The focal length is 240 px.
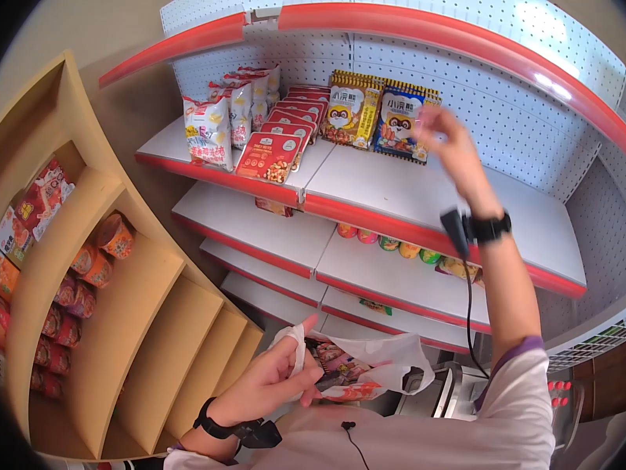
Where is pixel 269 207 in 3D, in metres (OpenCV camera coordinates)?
(-0.154, -0.098, 0.833)

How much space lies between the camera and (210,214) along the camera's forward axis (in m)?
0.866

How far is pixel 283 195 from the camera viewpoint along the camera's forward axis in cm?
46.6

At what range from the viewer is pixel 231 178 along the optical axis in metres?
0.496

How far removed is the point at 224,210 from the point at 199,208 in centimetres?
11.5

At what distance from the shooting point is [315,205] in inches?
17.32

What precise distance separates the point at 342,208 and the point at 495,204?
0.262m

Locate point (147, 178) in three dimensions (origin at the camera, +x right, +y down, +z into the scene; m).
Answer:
(-0.700, -0.229, 0.814)

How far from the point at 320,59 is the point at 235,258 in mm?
886

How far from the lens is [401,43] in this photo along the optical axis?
36.3 cm

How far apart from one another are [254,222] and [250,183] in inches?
14.24

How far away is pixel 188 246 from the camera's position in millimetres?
1097

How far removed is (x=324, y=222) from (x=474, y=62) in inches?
25.74

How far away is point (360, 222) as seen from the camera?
1.371 feet

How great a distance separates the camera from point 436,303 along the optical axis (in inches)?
25.12

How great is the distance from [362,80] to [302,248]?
524 millimetres

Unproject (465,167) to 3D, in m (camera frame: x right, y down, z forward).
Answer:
(0.180, -0.080, 0.235)

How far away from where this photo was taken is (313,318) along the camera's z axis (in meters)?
0.270
